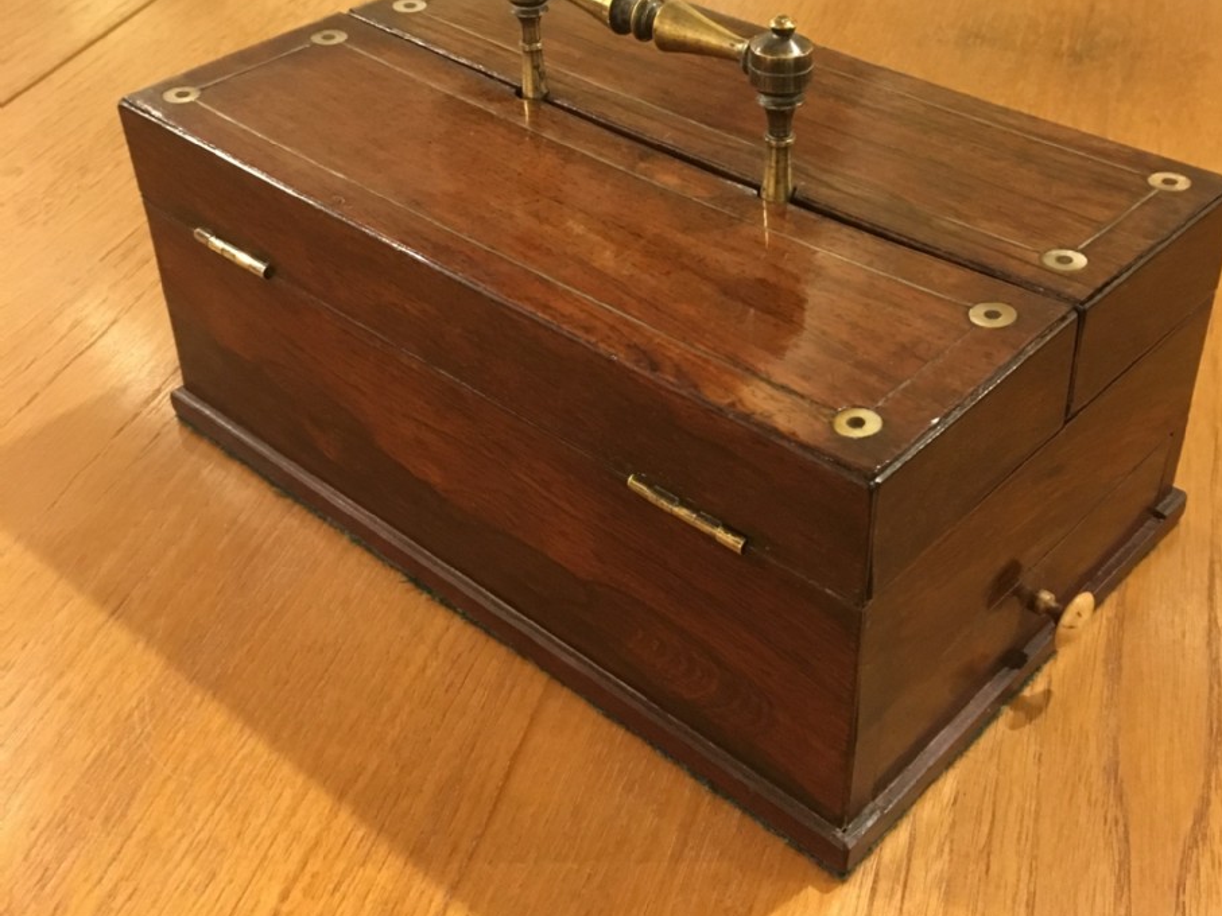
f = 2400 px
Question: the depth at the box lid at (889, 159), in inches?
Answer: Its depth is about 25.7in.

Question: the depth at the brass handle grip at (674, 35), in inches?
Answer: Its depth is about 25.4in.

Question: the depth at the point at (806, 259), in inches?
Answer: Its depth is about 24.0in.

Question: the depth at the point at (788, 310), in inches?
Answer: Its depth is about 23.2in.

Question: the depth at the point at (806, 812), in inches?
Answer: Its depth is about 23.6in.

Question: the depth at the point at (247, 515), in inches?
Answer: Its depth is about 28.2in.

